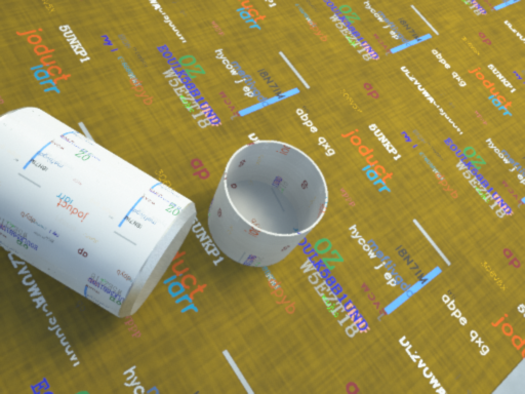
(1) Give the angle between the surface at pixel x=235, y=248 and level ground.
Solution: roughly 89 deg
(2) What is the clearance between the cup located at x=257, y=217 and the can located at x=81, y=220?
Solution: roughly 0.018 m
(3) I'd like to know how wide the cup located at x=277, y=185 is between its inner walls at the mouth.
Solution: roughly 0.064 m
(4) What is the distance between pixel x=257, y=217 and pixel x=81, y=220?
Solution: roughly 0.135 m
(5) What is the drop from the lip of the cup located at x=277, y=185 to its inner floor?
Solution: roughly 0.050 m
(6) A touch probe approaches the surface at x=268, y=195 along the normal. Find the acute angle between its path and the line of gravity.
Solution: roughly 0 deg
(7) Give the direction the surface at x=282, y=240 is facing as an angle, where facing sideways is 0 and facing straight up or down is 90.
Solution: roughly 1 deg
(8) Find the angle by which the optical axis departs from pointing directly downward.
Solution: roughly 32 deg
